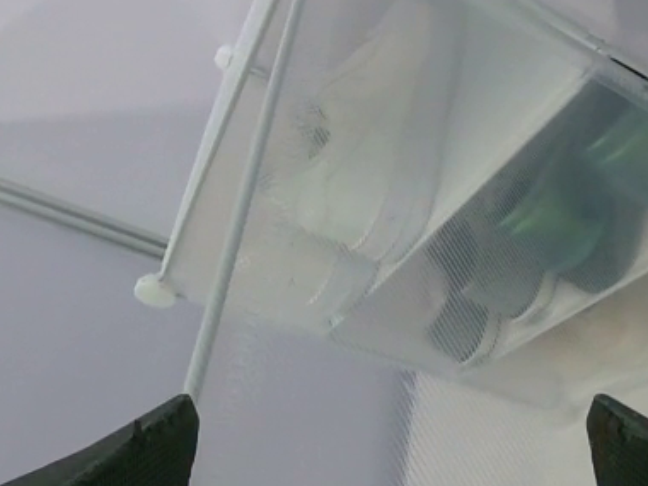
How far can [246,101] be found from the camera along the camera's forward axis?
1.388 feet

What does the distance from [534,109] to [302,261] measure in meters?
0.237

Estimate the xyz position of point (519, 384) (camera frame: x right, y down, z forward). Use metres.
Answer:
(0.216, 0.156, 0.709)

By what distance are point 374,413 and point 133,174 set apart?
1.787ft

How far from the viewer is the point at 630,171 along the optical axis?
0.418 meters

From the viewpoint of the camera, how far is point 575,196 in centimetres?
46.8

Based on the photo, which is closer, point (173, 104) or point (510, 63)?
point (510, 63)

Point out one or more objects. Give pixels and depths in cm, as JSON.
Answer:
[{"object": "shoes", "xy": [607, 186], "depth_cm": 44.0}]

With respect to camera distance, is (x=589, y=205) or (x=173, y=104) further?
(x=173, y=104)

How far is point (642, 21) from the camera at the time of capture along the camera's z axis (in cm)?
34.9

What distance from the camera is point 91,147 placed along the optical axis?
978 mm

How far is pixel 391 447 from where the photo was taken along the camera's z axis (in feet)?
3.643

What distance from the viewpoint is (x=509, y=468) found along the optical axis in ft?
2.579

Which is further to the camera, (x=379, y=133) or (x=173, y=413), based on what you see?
(x=379, y=133)

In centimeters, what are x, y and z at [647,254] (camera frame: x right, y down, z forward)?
(24.6, 0.8, 48.4)

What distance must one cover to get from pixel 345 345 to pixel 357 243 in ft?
0.558

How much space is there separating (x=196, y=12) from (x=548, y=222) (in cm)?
47.4

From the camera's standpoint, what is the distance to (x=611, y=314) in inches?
23.57
